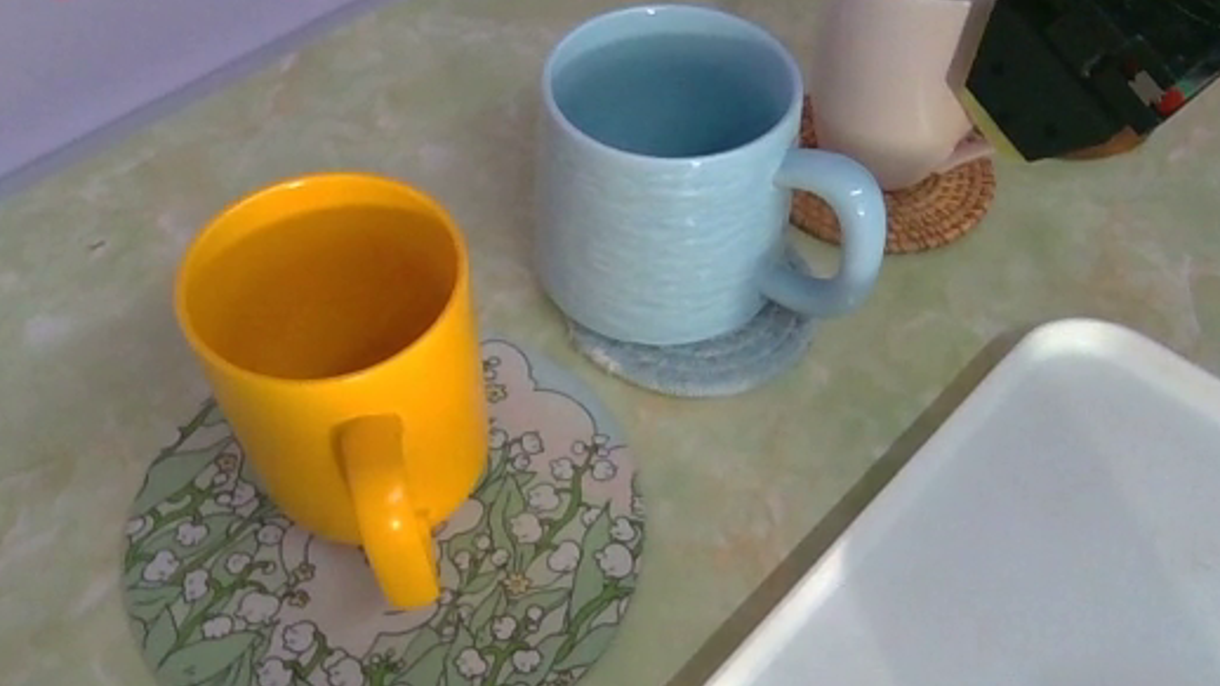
### Work out how far the floral coaster seen at x=264, y=625 is from the camera's viewpoint. In cm, please. Roughly is fine. Format: JSON
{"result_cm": 30}

### Tell me how wide the yellow cup seen at x=323, y=295 is. In cm, please. Roughly is fine. Format: JSON
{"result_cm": 8}

### More than 7.3cm wide: is that true of the blue cup seen at x=672, y=166? Format: JSON
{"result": true}

### Of the two, the woven brown coaster seen at x=936, y=213 and the yellow cup seen at x=323, y=295, which is closest to the camera? Format: JSON
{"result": "yellow cup"}

### What's your best estimate of how long the yellow cup seen at x=323, y=295 is in cm? Roughly is fine. Format: JSON
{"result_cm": 11}

